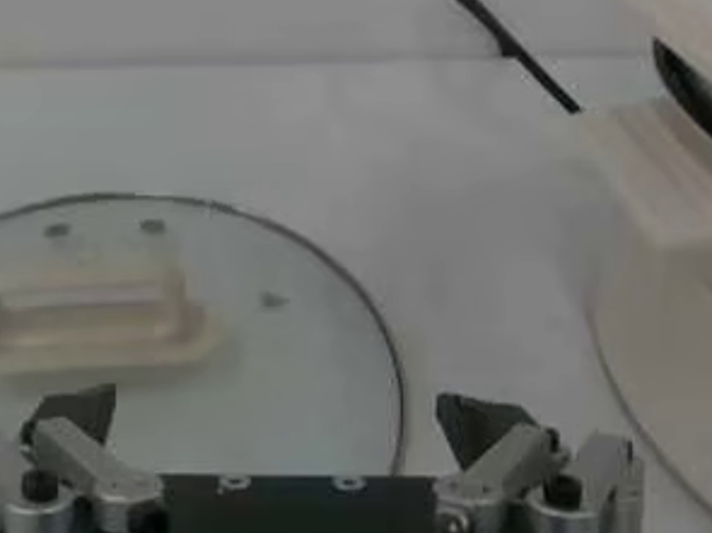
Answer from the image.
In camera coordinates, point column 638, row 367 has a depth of 37 centimeters.
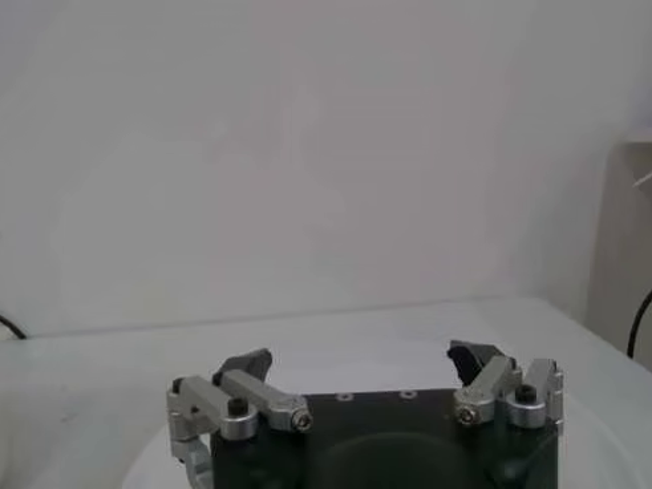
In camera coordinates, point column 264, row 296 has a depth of 61 centimeters.
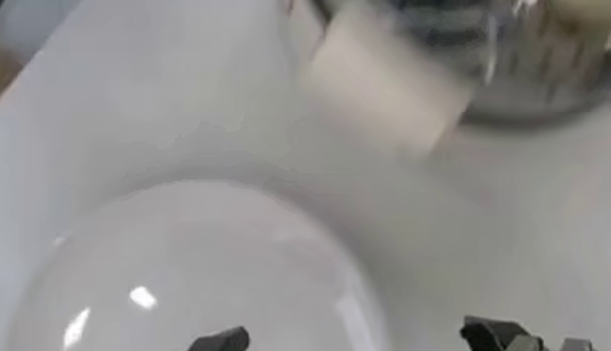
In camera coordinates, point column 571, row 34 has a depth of 35 centimeters.
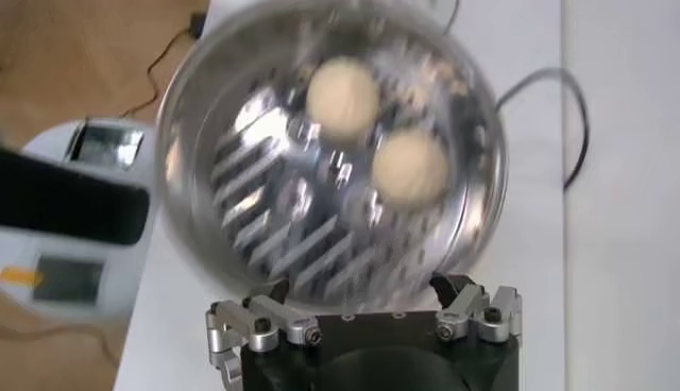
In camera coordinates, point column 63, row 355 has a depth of 107 centimeters.
